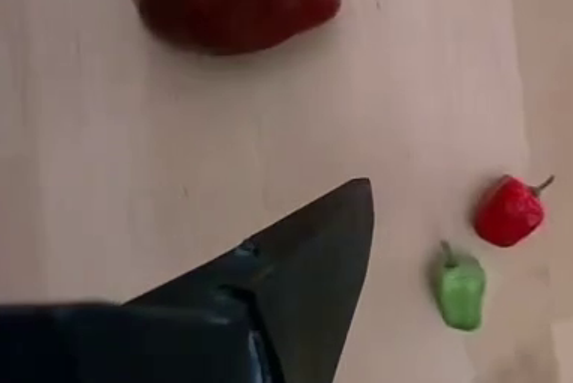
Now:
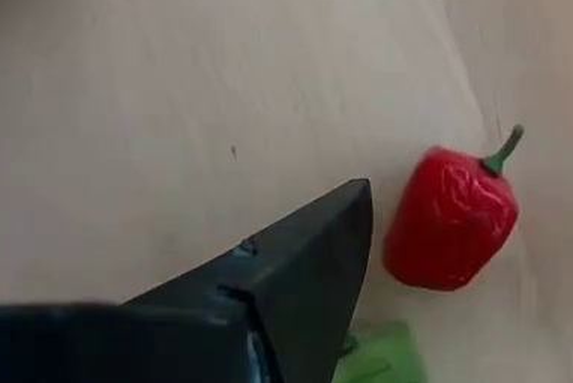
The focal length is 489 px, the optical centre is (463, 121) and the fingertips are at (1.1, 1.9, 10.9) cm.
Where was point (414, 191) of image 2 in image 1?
[497, 197]
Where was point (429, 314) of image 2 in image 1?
[488, 257]
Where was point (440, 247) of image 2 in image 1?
[503, 225]
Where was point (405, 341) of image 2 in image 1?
[482, 267]
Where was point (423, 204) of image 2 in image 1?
[500, 204]
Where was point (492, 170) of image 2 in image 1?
[535, 193]
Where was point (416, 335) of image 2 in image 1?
[482, 265]
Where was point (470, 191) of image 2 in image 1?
[525, 203]
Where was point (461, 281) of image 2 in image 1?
[510, 244]
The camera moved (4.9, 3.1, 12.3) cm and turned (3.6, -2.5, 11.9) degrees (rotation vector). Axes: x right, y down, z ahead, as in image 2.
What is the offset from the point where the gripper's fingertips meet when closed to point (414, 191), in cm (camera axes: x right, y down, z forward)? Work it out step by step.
Same point in image 1: (497, 197)
Lens distortion: small
Without the rotation = (497, 197) rotated by (-3.6, 2.5, -11.9) degrees = (537, 218)
Shift in x = 537 - 414 = 123 px
Pixels from centre = 537 - 463 = 74 px
Depth = (focal length × move right - pixels from centre × move ahead) / shift = (489 × 4.9 - 74 × 12.3) / 123 = (2396.1 - 910.2) / 123 = 1485.9 / 123 = 12.1 cm
Right of the camera = (x - centre x) × depth / focal length = (414 - 463) × 12.1 / 489 = -1.2 cm
Down from the camera = (y - centre y) × depth / focal length = (191 - 121) × 12.1 / 489 = 1.7 cm
Offset = (right, down, depth) - fingertips = (-1.2, 1.7, 12.1) - (1.1, 1.9, 10.9) = (-2.3, -0.2, 1.2) cm
Would the fingertips close on that exact spot? maybe
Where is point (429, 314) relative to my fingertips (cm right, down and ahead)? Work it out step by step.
Same point in image 1: (488, 257)
Lens distortion: small
Without the rotation = (488, 257) rotated by (-3.6, 2.5, -11.9) degrees = (541, 281)
Shift in x = 541 - 429 = 112 px
Pixels from centre = 541 - 463 = 78 px
Depth = (focal length × move right - pixels from centre × move ahead) / shift = (489 × 4.9 - 78 × 12.3) / 112 = (2396.1 - 959.4) / 112 = 1436.7 / 112 = 12.8 cm
Right of the camera = (x - centre x) × depth / focal length = (429 - 463) × 12.8 / 489 = -0.9 cm
Down from the camera = (y - centre y) × depth / focal length = (314 - 121) × 12.8 / 489 = 5.1 cm
Offset = (right, down, depth) - fingertips = (-0.9, 5.1, 12.8) - (1.1, 1.9, 10.9) = (-2.0, 3.2, 1.9) cm
Would the fingertips close on that exact spot? no
